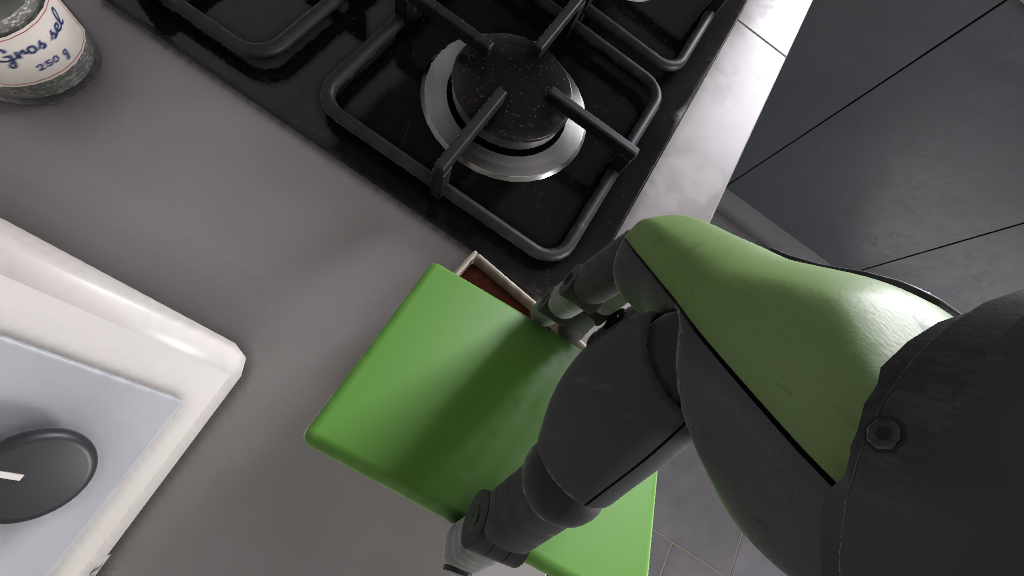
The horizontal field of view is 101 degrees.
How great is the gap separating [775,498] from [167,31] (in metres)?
0.417

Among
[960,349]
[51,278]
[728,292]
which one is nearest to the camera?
[960,349]

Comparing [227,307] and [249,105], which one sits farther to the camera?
[249,105]

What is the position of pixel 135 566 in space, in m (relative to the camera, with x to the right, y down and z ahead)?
(-0.198, 0.146, 0.222)

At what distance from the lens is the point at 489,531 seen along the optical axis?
0.117m

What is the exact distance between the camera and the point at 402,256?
301 mm

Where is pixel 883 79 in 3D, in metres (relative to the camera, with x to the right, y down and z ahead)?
(0.835, -0.469, 0.950)

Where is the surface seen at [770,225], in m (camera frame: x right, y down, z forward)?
(0.923, -0.223, 1.510)

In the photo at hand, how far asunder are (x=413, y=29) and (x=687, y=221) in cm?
32.6

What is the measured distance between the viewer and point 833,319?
58 mm

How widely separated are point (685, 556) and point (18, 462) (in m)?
1.443

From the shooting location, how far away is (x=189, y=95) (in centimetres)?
29.2

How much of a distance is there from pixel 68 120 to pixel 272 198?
12.8 centimetres

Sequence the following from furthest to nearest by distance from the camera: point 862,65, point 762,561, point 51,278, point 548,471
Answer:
point 762,561 → point 862,65 → point 51,278 → point 548,471

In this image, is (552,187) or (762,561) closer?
(552,187)

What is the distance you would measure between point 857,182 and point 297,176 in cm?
142.5

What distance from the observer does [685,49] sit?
15.72 inches

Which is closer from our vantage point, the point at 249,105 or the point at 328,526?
the point at 328,526

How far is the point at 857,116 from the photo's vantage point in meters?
1.037

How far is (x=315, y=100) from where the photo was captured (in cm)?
30.8

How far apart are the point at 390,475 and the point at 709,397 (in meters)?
0.118

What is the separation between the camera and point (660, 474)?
1259 mm

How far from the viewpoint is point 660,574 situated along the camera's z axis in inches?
46.64
